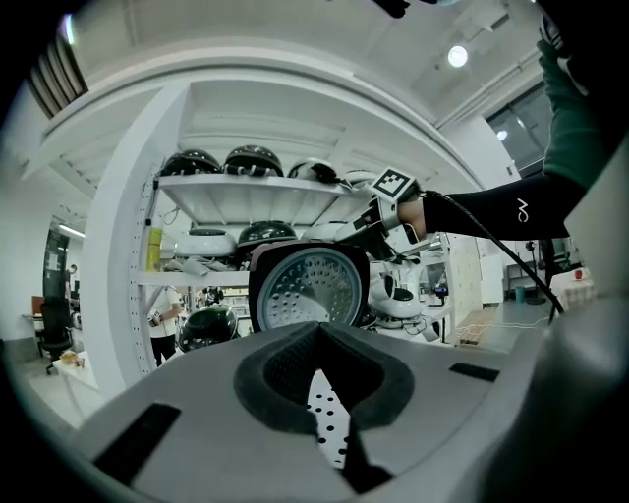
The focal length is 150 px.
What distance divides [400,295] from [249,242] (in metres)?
0.953

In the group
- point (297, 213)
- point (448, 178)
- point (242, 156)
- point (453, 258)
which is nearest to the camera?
point (242, 156)

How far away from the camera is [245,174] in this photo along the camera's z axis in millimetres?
567

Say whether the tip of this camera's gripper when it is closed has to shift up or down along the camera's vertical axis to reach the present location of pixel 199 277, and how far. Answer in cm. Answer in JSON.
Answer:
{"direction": "down", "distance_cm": 4.7}

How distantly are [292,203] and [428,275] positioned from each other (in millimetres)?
4746

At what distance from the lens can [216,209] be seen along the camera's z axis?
31.48 inches

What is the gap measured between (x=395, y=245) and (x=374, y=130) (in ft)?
4.756

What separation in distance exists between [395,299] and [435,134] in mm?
2069

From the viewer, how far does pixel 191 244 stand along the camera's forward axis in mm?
479

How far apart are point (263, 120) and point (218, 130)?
1.583ft

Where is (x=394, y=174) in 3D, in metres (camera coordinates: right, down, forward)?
(0.144, -0.140, 0.240)

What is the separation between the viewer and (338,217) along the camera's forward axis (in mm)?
1183

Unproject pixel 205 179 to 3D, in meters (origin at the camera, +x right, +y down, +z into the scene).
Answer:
(-0.472, -0.300, 0.513)

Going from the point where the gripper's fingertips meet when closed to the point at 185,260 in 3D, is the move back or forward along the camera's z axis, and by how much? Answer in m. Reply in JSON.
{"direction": "forward", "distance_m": 0.320}

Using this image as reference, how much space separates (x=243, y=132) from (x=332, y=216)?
130.6cm

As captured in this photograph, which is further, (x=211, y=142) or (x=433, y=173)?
(x=433, y=173)

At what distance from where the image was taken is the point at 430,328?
2.407 ft

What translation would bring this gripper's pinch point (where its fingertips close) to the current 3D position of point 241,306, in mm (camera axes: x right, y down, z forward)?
(-2560, 1861, 4429)

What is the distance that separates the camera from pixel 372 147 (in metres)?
1.609

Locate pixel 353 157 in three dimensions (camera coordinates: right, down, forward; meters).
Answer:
(0.490, -1.238, 1.785)

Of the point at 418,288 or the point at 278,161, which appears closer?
the point at 278,161

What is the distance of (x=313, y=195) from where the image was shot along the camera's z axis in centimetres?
79.4

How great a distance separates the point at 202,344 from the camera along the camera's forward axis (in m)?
0.504

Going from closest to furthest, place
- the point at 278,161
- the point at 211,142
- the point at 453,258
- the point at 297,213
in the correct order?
the point at 278,161 < the point at 297,213 < the point at 211,142 < the point at 453,258

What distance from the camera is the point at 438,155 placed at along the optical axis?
1.321 m

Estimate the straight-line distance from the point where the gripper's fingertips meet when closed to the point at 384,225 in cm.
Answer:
20.1

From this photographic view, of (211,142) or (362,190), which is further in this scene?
(211,142)
